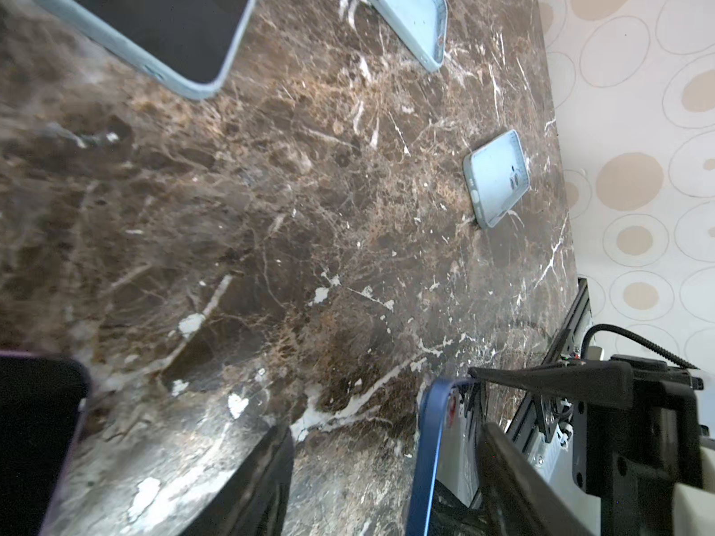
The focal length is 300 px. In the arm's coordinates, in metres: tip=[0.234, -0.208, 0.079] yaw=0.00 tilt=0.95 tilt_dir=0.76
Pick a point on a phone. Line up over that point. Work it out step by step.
Phone: at (178, 39)
Going straight down, the gripper lands at: (271, 395)
Error right in the picture ~ -0.050 m
Error up in the picture ~ 0.137 m
Picture right, in the arm's axes = (cos(yaw), sin(yaw)) = (cos(0.00), sin(0.00)) = (1.000, 0.000)
Picture up, in the arm's axes = (-sin(yaw), cos(yaw)) = (0.000, 1.000)
Move = error right * picture right + error up * picture up = -0.050 * (1.000, 0.000) + 0.137 * (0.000, 1.000) = (-0.050, 0.137) m
New position = tip + move = (0.234, -0.208) + (-0.050, 0.137) = (0.184, -0.071) m
Length of the move = sqrt((-0.050)**2 + 0.137**2) = 0.146 m
Already lined up (within 0.02 m)? 0.146 >= 0.02, so no
